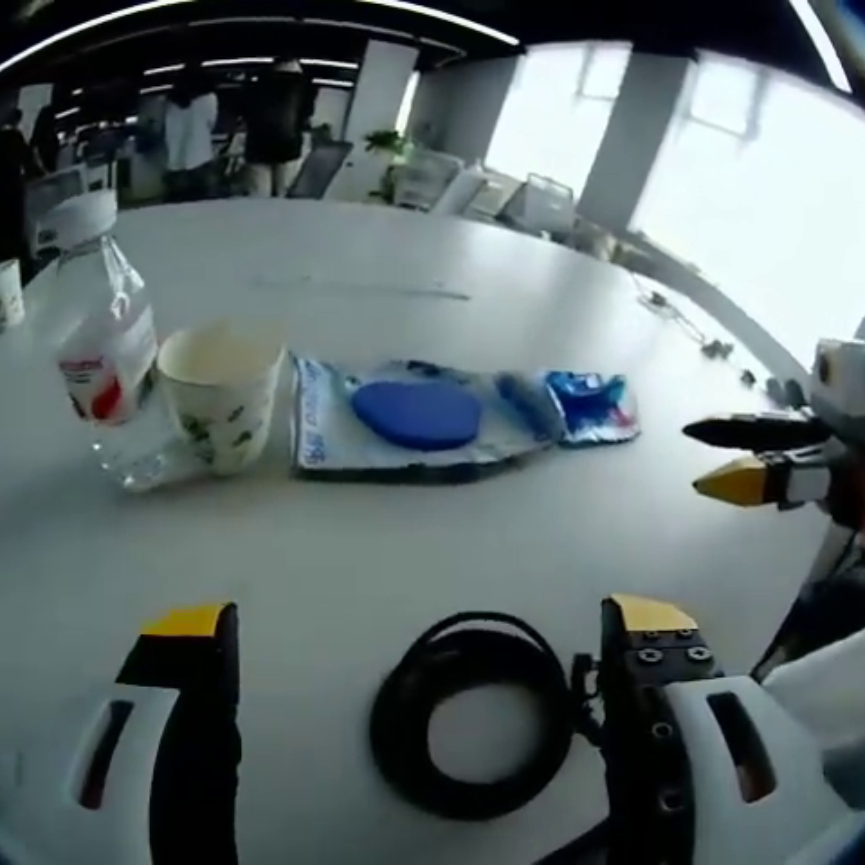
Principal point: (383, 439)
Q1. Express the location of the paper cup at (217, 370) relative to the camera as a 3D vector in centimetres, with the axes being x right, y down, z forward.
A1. (-11.0, -4.3, 19.8)

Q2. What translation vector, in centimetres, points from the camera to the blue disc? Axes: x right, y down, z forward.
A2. (1.4, -2.3, 29.8)

